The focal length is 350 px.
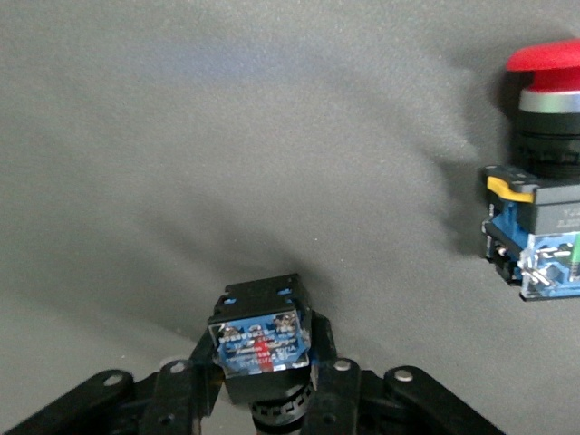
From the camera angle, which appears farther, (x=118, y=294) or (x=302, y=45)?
(x=118, y=294)

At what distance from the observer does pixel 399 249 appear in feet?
0.467

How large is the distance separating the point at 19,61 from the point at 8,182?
4.9cm

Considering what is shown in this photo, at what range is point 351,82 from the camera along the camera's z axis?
12.2 cm

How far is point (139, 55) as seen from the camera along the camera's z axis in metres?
0.124

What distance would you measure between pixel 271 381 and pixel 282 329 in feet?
0.074

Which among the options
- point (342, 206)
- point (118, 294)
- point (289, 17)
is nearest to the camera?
point (289, 17)

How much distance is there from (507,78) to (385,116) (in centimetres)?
4.2

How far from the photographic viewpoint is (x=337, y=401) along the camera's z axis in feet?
0.301

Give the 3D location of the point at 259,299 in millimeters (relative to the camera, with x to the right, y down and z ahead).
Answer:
(-13, 30, 135)

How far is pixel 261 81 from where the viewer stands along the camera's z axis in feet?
0.407

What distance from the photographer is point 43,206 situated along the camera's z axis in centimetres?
14.7

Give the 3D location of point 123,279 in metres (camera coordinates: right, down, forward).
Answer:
(-0.076, 0.026, 0.157)

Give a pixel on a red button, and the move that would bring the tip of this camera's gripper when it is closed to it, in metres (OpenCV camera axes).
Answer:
(259, 339), offset (-0.002, -0.019, -0.037)

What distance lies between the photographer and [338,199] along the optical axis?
137 mm

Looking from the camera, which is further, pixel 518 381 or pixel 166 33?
pixel 518 381

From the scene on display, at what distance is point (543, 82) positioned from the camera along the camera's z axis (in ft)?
0.324

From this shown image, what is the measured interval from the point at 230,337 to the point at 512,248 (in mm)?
101
